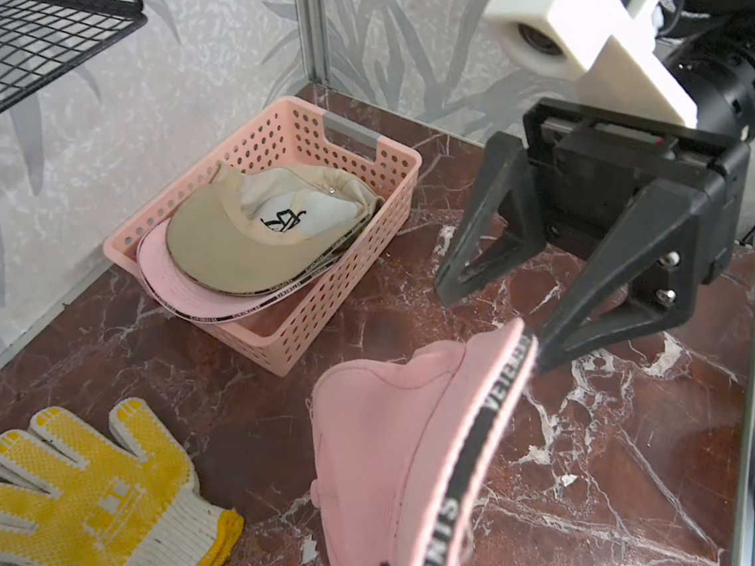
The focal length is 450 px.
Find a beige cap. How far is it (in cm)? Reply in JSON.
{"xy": [242, 257], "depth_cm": 43.2}
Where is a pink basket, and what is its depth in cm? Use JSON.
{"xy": [282, 138], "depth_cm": 59.9}
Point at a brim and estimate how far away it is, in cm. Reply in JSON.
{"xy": [464, 432], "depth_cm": 7.4}
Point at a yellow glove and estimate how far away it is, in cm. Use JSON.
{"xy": [105, 526], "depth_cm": 37.9}
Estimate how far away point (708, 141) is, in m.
0.168
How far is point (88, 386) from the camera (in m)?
0.454
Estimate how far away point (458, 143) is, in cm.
67.6
